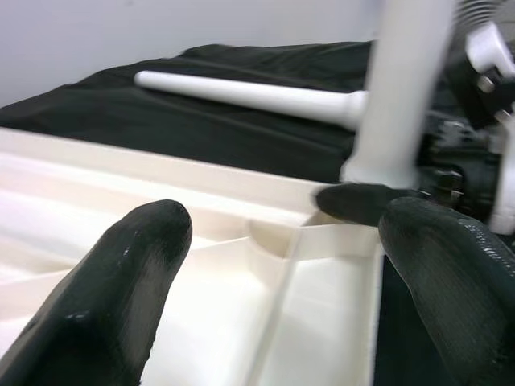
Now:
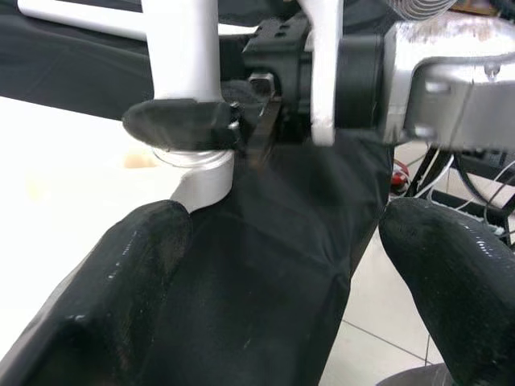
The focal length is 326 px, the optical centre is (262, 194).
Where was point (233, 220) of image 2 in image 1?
hidden
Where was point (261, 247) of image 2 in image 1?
hidden
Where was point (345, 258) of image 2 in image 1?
hidden
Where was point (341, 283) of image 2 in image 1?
hidden
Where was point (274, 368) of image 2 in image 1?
out of view
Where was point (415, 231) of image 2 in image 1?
on the gripper
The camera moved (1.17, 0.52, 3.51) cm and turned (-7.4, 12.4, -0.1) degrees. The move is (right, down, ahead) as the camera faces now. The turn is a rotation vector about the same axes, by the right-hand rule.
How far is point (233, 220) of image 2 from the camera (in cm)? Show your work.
In image 1: hidden, so can't triangulate
Estimated depth ~ 24.1 cm
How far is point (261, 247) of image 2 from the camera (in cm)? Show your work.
In image 1: hidden, so can't triangulate
Estimated depth ~ 22.9 cm
